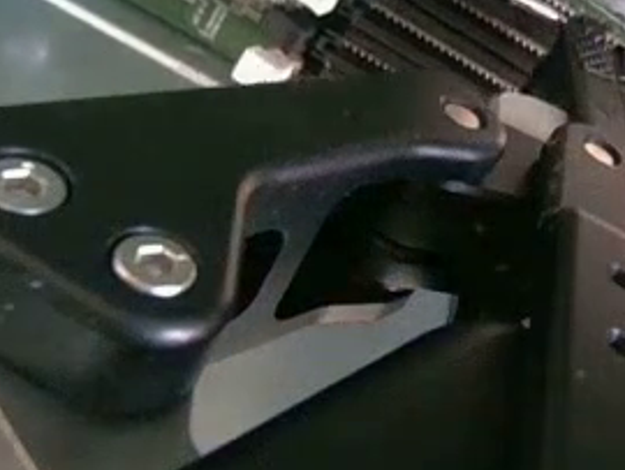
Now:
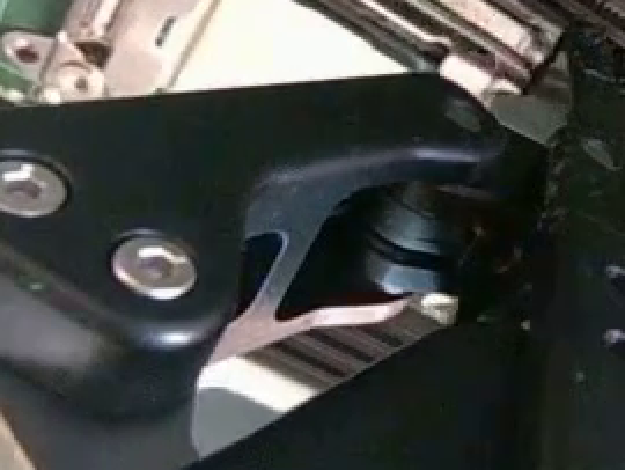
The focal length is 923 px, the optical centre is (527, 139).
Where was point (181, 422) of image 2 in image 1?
on the gripper
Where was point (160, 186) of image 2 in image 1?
on the gripper
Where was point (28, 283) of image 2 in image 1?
on the gripper
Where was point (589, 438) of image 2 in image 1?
on the gripper
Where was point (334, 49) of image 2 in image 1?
out of view
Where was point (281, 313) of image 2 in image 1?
on the gripper
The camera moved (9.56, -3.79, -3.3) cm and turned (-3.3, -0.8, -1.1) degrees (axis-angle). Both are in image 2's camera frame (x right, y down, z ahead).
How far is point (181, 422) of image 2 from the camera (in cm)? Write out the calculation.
In image 1: it moves with the camera, so can't triangulate
Depth: about 7.1 cm
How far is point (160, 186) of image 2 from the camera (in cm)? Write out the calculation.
In image 1: it moves with the camera, so can't triangulate
Depth: about 7.8 cm
